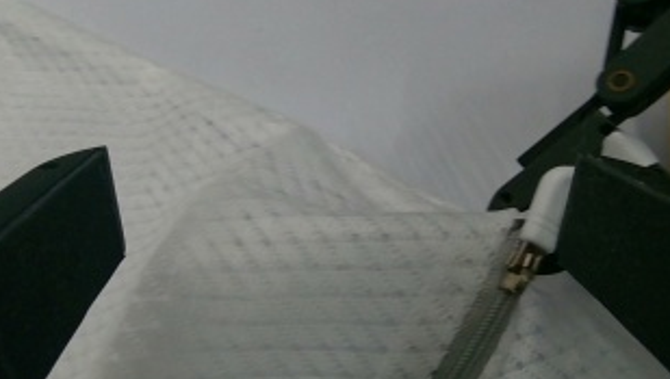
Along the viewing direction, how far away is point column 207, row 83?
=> 7.6 inches
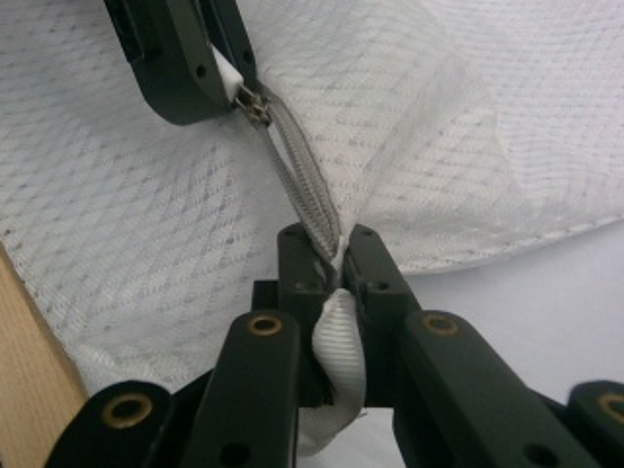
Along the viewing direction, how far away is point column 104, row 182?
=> 5.8 inches
